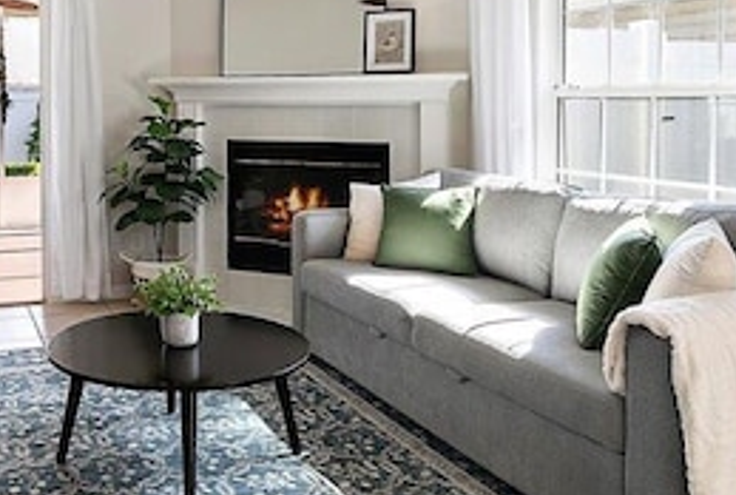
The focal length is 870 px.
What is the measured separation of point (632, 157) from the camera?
14.3ft

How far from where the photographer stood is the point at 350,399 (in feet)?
12.6

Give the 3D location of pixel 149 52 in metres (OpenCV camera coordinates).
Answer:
(-1.37, -1.22, 5.22)

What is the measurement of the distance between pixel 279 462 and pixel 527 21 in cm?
270

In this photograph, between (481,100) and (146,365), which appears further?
(481,100)

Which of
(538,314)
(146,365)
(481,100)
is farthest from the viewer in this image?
(481,100)

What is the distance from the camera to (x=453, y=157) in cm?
519

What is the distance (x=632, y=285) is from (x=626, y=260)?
0.08 meters

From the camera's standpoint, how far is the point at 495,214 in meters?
4.03

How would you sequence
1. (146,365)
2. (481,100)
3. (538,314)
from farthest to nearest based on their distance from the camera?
(481,100)
(538,314)
(146,365)

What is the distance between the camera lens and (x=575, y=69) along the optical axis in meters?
4.64

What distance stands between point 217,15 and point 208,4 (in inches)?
3.5

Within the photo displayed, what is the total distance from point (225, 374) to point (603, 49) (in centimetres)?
264

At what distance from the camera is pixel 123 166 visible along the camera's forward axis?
5073mm

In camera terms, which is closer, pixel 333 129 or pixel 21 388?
pixel 21 388

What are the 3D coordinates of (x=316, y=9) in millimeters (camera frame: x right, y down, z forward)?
(-311, -1440, 5177)

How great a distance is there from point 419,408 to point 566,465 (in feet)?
2.55

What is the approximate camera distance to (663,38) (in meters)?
4.11

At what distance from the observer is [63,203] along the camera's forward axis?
16.6 ft

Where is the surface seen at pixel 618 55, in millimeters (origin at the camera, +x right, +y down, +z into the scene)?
(1156, -934, 4365)

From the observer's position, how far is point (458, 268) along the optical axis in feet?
13.3

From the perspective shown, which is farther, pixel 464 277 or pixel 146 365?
pixel 464 277

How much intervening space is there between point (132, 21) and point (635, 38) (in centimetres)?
284
